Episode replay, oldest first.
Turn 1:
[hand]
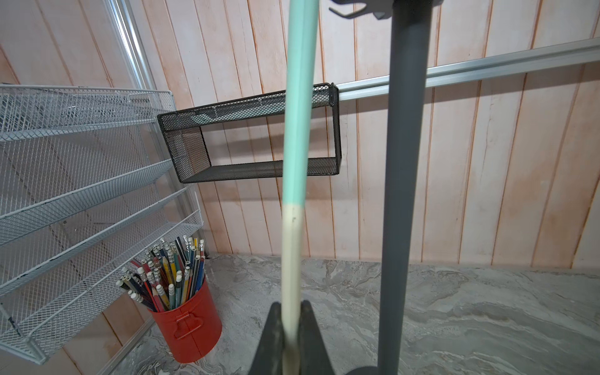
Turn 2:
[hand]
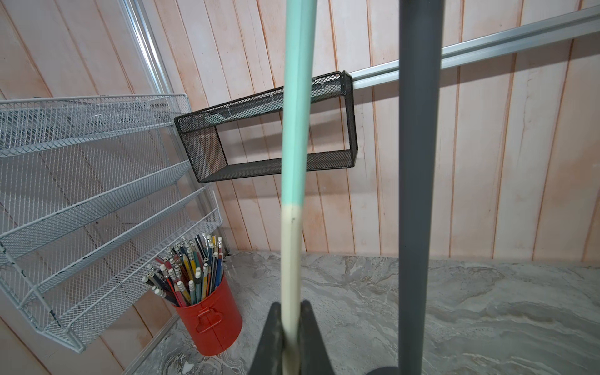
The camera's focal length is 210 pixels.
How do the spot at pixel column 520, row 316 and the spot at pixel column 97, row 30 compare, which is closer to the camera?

Going with the spot at pixel column 520, row 316.

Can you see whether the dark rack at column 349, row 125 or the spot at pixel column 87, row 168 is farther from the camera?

The spot at pixel column 87, row 168, it's more distant.

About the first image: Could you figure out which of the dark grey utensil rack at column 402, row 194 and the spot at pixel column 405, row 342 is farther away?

The spot at pixel column 405, row 342 is further.

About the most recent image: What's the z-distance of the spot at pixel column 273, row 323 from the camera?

Its depth is about 75 millimeters.

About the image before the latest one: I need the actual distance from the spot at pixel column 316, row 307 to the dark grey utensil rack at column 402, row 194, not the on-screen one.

Close to 385 millimeters.

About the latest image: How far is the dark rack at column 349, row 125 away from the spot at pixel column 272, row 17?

Best guess: 278 millimeters.

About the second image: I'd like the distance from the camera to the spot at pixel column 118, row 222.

It's 417 millimeters away.

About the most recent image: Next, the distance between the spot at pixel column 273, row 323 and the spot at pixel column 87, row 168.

roughly 487 millimeters

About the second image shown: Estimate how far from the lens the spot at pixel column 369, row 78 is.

I'd estimate 373 millimeters.

